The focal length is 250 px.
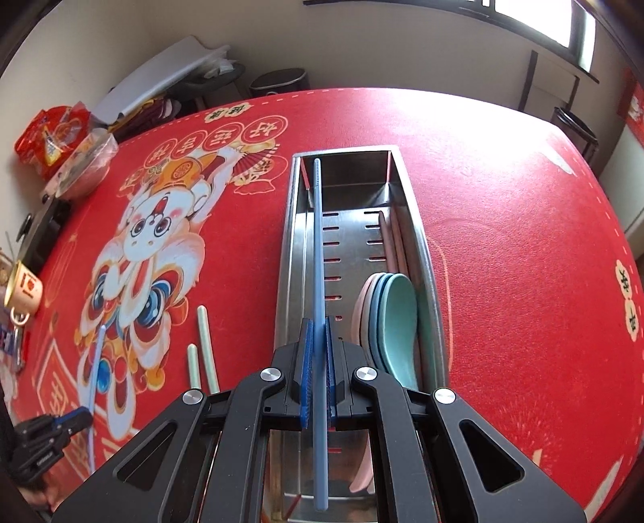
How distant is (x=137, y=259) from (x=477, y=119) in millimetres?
521

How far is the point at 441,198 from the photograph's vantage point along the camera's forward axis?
0.708ft

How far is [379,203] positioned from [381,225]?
2.8 cm

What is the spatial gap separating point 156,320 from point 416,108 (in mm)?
441

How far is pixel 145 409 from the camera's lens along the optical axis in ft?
0.51

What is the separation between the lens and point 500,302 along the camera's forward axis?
0.16 meters

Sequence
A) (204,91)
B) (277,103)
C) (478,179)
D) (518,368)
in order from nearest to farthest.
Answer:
(518,368) < (478,179) < (277,103) < (204,91)

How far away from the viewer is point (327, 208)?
22.7 cm

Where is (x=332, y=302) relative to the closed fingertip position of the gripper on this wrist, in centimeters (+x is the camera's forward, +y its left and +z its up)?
(5.3, -1.0, 1.1)

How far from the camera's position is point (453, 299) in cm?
16.9

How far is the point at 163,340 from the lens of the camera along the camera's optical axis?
0.611 feet

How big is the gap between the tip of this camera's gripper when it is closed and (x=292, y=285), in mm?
40

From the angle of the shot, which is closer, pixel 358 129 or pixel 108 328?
pixel 108 328

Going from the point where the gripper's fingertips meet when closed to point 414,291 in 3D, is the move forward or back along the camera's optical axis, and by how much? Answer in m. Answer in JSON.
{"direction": "forward", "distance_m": 0.025}

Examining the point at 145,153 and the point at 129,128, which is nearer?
the point at 145,153

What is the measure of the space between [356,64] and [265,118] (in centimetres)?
83.0

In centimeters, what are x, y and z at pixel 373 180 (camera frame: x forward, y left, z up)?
(23.0, -5.5, 8.6)

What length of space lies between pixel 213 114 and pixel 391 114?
34.0cm

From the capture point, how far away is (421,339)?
146 millimetres

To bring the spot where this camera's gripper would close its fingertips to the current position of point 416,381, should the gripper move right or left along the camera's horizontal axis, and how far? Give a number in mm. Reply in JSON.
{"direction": "right", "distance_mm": 58}

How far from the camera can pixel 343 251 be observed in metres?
0.20

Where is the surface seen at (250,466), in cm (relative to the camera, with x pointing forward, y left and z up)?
(4.0, 1.5, -4.4)

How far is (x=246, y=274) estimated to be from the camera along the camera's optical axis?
0.21m

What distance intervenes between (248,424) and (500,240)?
23.8 cm

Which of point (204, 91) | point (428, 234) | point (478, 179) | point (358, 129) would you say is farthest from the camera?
point (204, 91)

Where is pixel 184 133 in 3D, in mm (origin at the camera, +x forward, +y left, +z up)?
(376, 254, 255)

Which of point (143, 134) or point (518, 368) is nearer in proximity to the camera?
point (518, 368)
